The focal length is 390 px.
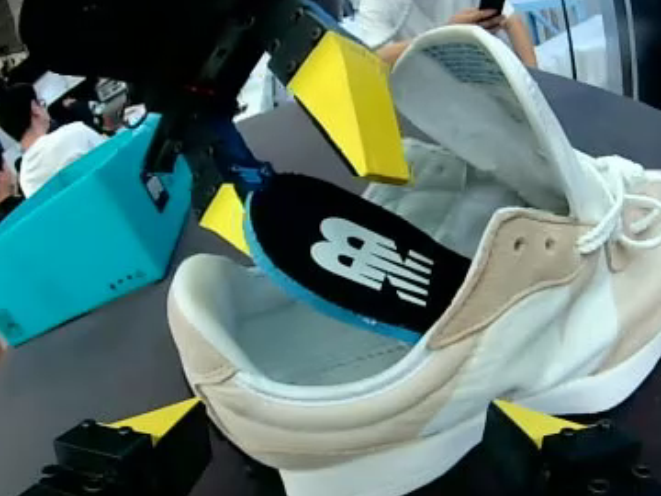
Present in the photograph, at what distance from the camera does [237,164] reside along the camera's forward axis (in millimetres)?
144

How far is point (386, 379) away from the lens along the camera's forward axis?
0.107 metres

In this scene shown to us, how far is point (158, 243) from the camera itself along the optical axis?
0.406m

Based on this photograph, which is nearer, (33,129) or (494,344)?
(494,344)

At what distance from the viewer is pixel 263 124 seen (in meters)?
0.829

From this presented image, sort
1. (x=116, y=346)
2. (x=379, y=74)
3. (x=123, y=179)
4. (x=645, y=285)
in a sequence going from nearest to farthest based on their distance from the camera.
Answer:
(x=379, y=74)
(x=645, y=285)
(x=116, y=346)
(x=123, y=179)

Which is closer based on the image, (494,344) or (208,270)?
(494,344)

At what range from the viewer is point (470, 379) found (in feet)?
0.362

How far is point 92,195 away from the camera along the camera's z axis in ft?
1.079

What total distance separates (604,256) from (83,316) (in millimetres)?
492

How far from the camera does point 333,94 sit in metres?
0.097

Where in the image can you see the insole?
[344, 259]

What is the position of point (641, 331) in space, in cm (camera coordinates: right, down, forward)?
(13.5, 3.6, 12.7)

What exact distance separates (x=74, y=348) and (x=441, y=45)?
16.92 inches

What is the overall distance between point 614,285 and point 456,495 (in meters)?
0.113

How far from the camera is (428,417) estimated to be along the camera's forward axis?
115 mm

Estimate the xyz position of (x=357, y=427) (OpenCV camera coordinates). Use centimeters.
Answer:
(0.8, 5.6, 11.2)

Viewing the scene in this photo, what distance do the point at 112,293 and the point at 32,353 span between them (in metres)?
0.156
